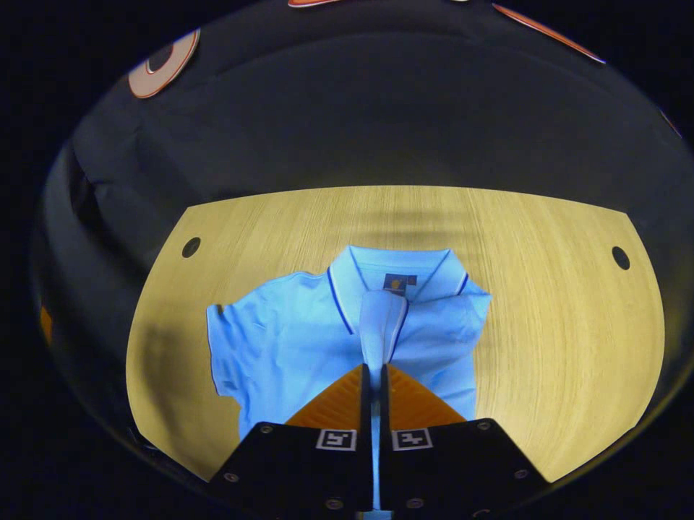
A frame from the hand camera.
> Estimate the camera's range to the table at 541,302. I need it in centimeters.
21.1 cm.
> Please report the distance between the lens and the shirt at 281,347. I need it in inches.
9.9 in.
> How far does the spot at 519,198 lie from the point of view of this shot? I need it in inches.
12.5 in.
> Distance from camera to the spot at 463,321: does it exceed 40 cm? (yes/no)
No.
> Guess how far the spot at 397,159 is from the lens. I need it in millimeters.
316 mm.
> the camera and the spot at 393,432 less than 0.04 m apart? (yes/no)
No.
